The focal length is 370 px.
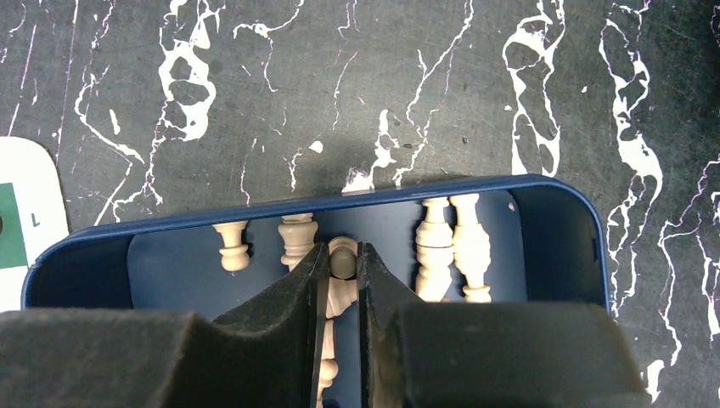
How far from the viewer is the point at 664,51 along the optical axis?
17.7cm

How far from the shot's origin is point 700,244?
0.184 meters

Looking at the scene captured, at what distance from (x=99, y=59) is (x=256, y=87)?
0.228ft

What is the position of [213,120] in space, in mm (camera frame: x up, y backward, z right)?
(39, -166, -66)

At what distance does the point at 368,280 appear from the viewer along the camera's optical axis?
3.89 inches

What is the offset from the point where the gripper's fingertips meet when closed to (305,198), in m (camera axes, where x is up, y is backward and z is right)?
(0.022, -0.021, -0.018)

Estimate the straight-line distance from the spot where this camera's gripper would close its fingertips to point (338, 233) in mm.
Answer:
21

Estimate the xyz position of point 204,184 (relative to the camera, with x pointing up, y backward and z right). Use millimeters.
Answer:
(11, -167, -71)

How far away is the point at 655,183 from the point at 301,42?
0.185 metres

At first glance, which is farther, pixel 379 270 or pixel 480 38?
pixel 480 38

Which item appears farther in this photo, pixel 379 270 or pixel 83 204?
pixel 83 204

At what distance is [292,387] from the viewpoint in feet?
0.248

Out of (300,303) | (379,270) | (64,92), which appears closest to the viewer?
(300,303)

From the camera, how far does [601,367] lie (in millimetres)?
31

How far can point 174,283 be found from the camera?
166 millimetres

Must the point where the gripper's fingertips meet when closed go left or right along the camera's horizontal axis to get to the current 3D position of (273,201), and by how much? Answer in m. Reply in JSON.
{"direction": "left", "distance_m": 0.032}

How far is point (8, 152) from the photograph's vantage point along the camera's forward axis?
16.0cm

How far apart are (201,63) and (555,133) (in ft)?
0.552

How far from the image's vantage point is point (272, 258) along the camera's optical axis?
16.8cm

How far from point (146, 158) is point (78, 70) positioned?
0.047 m

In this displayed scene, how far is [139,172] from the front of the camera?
0.165 m

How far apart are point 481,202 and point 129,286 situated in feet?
0.542

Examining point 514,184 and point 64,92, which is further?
point 64,92

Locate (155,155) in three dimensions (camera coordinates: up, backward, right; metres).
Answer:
(0.023, -0.165, -0.092)

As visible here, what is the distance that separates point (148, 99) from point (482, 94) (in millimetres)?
153

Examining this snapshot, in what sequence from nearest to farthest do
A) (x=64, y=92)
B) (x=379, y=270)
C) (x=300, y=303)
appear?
1. (x=300, y=303)
2. (x=379, y=270)
3. (x=64, y=92)

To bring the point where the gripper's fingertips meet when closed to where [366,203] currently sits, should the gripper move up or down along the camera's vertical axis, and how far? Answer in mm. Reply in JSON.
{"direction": "up", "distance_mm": 19}
